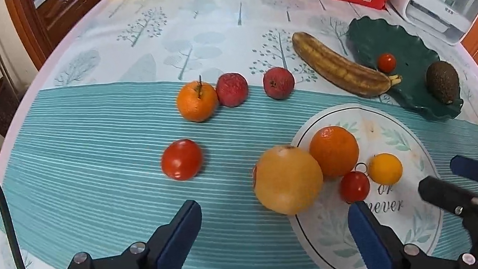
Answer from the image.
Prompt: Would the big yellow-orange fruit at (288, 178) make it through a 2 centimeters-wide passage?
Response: no

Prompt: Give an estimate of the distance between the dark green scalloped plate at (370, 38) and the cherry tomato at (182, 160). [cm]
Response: Estimated: 35.3 centimeters.

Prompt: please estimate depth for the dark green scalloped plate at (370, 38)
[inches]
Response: Roughly 12.9 inches from the viewpoint.

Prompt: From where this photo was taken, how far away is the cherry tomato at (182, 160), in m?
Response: Somewhere near 0.164 meters.

